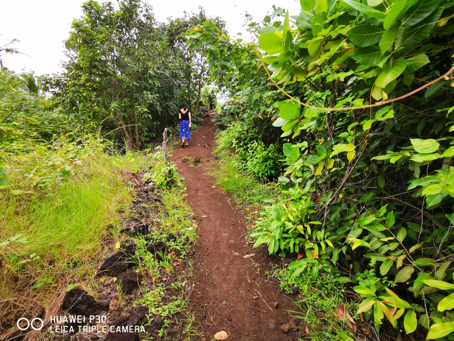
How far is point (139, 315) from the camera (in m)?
1.523
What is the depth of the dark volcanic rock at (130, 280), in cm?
175.9
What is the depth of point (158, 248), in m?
2.146
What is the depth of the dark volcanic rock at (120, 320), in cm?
148.2
